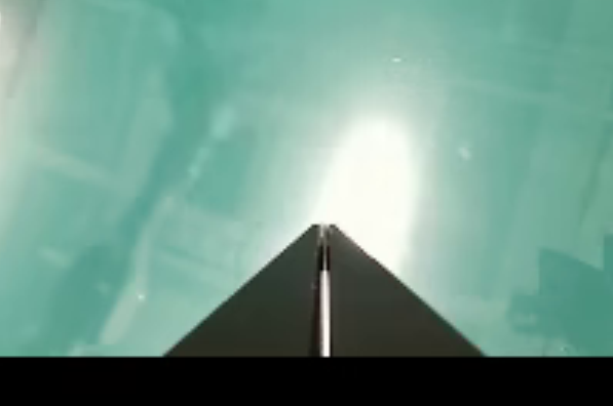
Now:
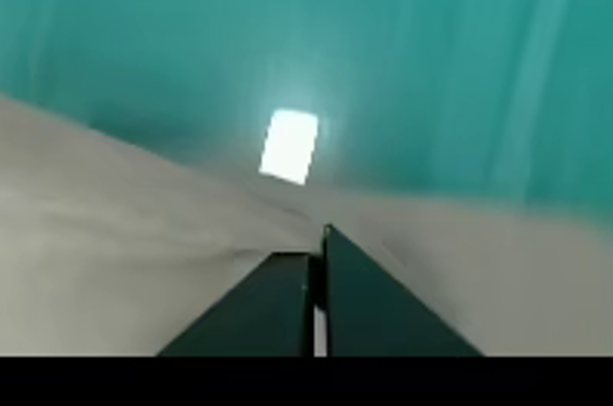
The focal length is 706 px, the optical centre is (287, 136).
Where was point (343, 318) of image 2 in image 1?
on the gripper
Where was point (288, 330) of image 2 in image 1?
on the gripper
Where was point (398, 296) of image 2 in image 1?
on the gripper
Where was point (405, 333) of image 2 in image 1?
on the gripper
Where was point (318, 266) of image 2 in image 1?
on the gripper
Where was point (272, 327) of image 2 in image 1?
on the gripper
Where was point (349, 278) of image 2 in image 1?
on the gripper
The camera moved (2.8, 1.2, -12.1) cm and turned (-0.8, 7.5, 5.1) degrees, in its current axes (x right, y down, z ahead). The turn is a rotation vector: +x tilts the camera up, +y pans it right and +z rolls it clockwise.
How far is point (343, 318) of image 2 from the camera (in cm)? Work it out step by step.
Same point in image 1: it moves with the camera, so can't triangulate
Depth: about 11.7 cm
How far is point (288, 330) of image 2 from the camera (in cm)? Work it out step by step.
Same point in image 1: it moves with the camera, so can't triangulate
Depth: about 11.4 cm
